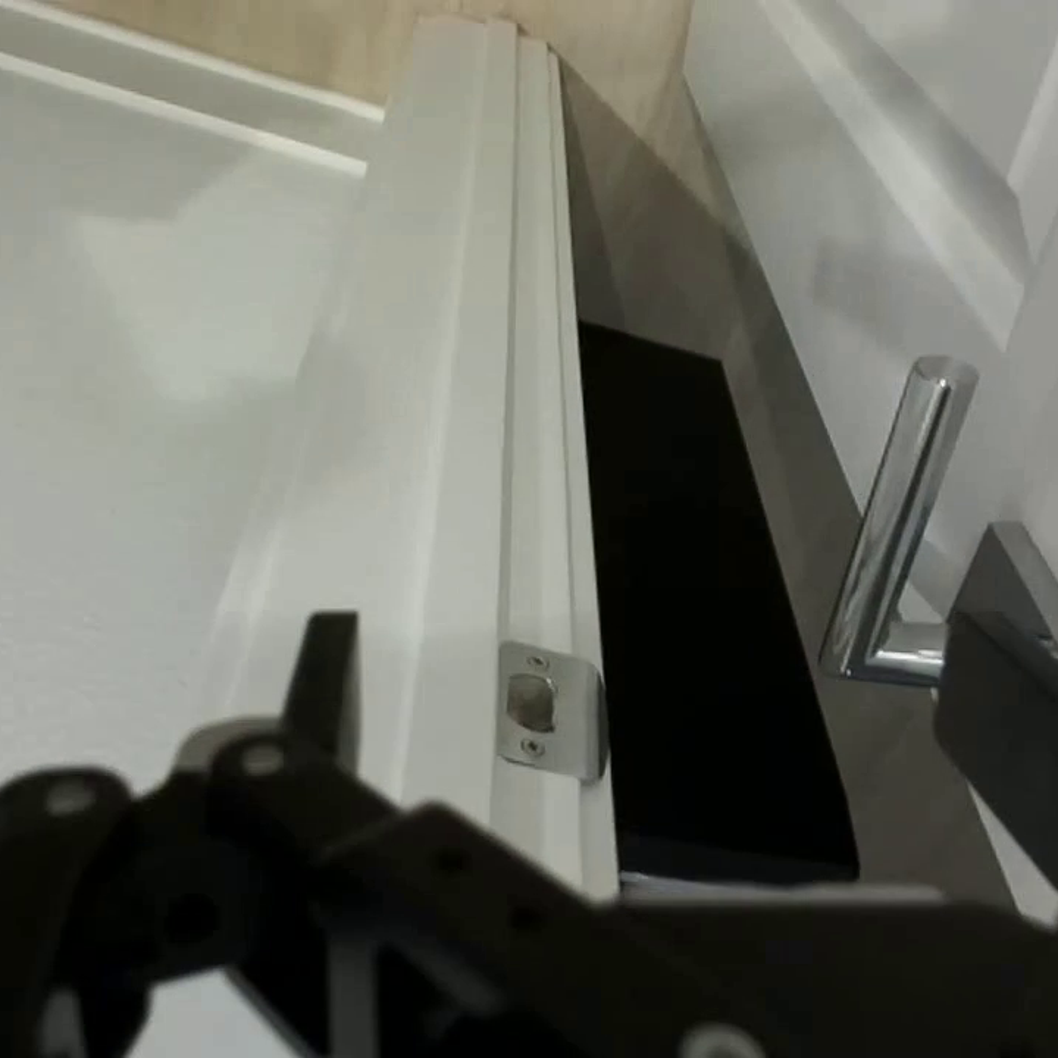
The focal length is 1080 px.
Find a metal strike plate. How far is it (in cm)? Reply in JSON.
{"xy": [550, 722], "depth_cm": 35.8}
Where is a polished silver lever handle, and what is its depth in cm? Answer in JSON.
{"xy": [883, 648], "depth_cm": 35.4}
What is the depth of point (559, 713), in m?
0.362
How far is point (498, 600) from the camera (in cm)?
38.4
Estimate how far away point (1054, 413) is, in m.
0.359
